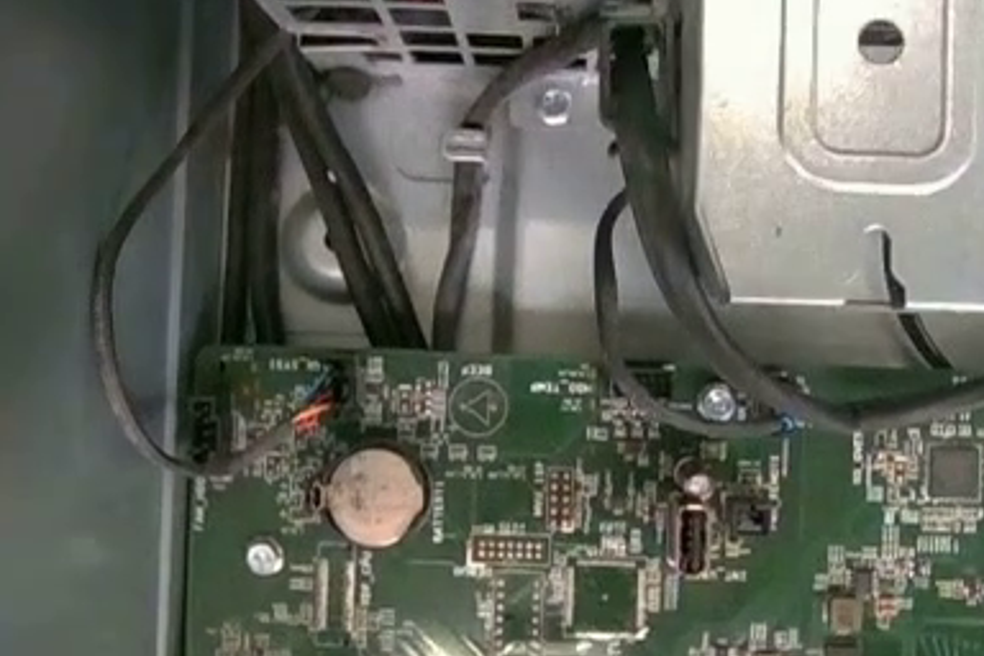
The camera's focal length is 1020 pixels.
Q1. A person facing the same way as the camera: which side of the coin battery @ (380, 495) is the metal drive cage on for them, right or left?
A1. right

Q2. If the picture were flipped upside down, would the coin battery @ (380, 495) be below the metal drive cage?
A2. no

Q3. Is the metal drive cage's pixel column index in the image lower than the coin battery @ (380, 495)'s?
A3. no

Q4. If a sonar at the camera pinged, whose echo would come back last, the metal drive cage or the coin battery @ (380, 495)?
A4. the coin battery

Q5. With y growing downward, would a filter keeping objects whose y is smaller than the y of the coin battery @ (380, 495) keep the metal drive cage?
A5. yes

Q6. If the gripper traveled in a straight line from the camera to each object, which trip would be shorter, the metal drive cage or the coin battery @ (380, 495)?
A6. the metal drive cage

